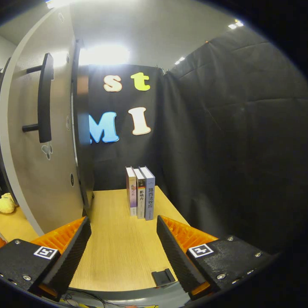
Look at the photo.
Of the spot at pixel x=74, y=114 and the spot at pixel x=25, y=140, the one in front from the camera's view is the spot at pixel x=25, y=140.
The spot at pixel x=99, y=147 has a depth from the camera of 39.6 in.
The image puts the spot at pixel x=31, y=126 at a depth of 4.5 in.
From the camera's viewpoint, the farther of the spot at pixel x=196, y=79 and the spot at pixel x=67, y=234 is the spot at pixel x=196, y=79.
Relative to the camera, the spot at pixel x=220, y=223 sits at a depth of 25.8 in.
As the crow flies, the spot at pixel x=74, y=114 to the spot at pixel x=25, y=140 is 12.3 in.
